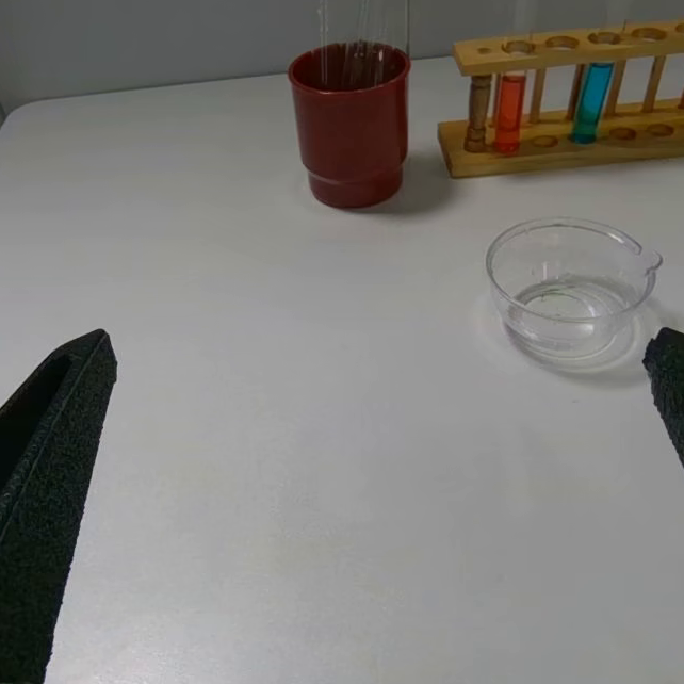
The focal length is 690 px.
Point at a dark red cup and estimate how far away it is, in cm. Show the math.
Pixel: (353, 119)
Edges: (297, 125), (407, 127)
Span in the image = sqrt((407 - 297)**2 + (127 - 125)**2) = 110 px
Physical span ~ 7.4 cm
Distance = focal length * physical span / span in the image = 690 * 7.4 / 110 = 46.4 cm
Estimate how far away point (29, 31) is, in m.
0.635
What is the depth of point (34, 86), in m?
0.674
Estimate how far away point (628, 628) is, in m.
0.271
